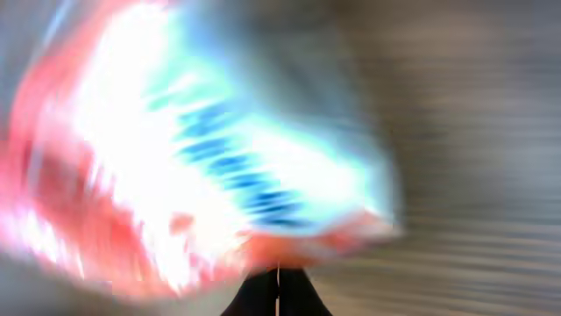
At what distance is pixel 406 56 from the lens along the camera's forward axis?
0.056 meters

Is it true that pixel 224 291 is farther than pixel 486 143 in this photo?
Yes

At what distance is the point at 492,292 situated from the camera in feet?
0.295

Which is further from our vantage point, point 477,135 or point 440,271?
point 440,271

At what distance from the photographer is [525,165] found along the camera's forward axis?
0.205 feet

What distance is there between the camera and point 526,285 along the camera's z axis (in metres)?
0.084

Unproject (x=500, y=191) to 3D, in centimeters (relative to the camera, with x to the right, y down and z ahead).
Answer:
(5.4, 0.8, 6.8)

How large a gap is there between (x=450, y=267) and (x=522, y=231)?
0.073 ft

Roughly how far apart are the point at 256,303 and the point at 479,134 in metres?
0.060

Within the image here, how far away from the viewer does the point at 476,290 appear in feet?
0.298

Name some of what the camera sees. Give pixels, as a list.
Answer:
- packet [202,158]

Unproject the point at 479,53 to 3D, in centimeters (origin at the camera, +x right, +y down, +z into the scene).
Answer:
(3.7, -1.9, 5.1)

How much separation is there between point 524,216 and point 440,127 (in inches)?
1.40

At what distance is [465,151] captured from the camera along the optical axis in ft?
0.209

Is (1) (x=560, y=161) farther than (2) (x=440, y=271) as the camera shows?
No

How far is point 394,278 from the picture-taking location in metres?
0.096

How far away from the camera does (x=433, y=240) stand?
0.270 ft
